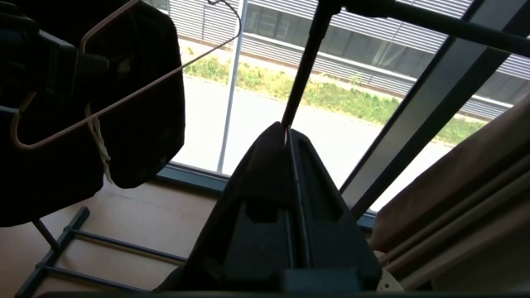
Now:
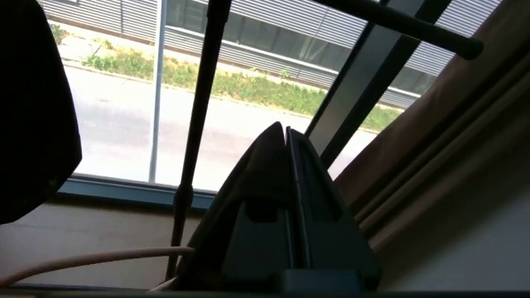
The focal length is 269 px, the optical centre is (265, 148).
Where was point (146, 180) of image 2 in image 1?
[215, 170]
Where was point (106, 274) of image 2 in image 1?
[181, 249]
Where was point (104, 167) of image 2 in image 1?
[184, 158]
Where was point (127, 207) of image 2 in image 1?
[201, 194]
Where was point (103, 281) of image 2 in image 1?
[179, 254]
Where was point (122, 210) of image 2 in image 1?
[196, 197]
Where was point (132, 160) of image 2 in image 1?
[208, 153]
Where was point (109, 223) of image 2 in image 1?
[186, 206]
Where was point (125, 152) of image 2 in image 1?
[202, 146]
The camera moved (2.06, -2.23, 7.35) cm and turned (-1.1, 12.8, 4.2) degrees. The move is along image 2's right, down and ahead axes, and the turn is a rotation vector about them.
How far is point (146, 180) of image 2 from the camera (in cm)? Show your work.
In image 1: (215, 170)
Lens distortion: small
With the camera's turn undone = (215, 170) rotated by (1.1, -12.8, -4.2) degrees = (151, 172)
Parallax in y = 172 − 180 = -8 px, too small to triangulate
Estimated depth ≈ 148.4 cm
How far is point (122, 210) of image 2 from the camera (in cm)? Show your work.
In image 1: (196, 197)
Lens distortion: small
With the camera's turn undone = (196, 197) rotated by (1.1, -12.8, -4.2) degrees = (131, 203)
Parallax in x = 131 − 122 = 9 px, too small to triangulate
Estimated depth ≈ 127.7 cm
